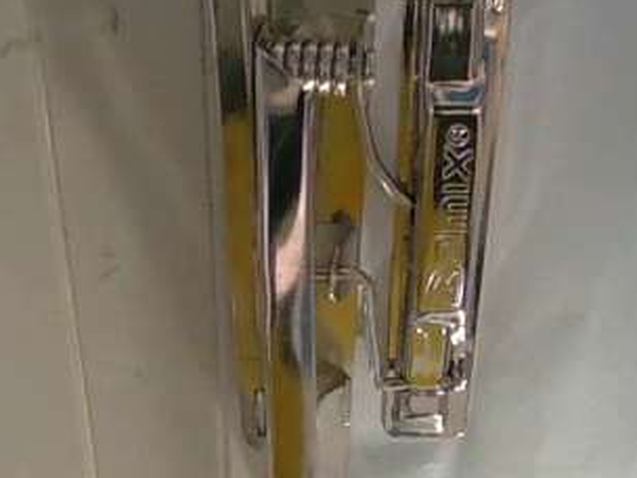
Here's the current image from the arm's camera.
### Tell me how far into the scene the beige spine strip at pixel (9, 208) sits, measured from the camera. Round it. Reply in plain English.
I'd estimate 10 cm.

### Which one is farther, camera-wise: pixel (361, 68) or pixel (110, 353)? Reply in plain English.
Pixel (110, 353).

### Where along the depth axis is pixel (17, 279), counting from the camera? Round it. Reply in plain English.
11 cm, roughly.

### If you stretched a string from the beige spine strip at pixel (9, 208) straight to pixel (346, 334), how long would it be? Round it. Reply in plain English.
Around 5 cm.

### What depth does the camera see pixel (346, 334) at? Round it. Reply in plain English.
Roughly 11 cm from the viewpoint.

